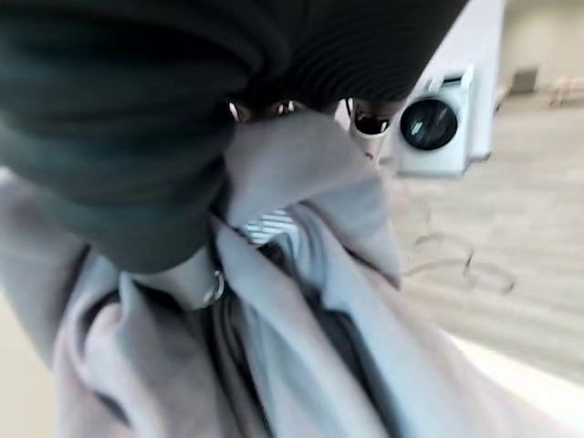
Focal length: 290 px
point-to-point distance the surface at (203,278)–the surface at (61,331) = 0.062 m
measured distance the surface at (286,292) to the surface at (81,99) = 0.082 m
distance from camera to the surface at (237,66) = 0.064 m
